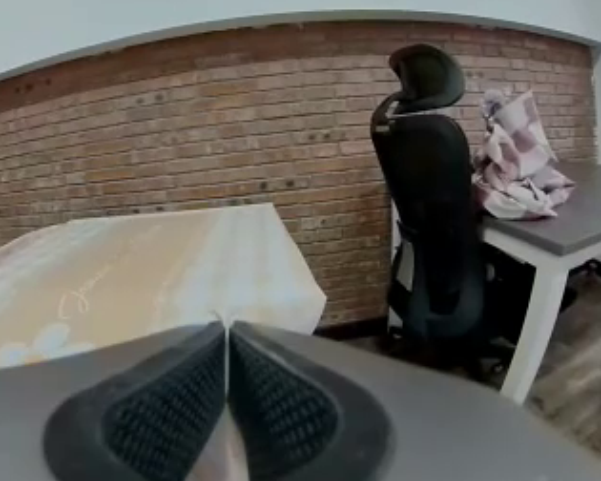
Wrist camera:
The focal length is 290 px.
**Question:** What distance is point [126, 117] from the camera at? In inches, please.
**Answer:** Roughly 39.9 inches

**Question:** What's the distance from my viewpoint to point [79, 71]? In inches, please.
**Answer:** Roughly 35.1 inches

**Question:** What is the distance between the camera and point [174, 37]? In inches, please.
**Answer:** Roughly 36.9 inches

**Question:** How far is point [329, 193] from me, looking through this camera? In inches, please.
**Answer:** Roughly 51.0 inches

**Question:** What's the distance from my viewpoint to point [65, 146]? In inches, please.
**Answer:** Roughly 39.1 inches

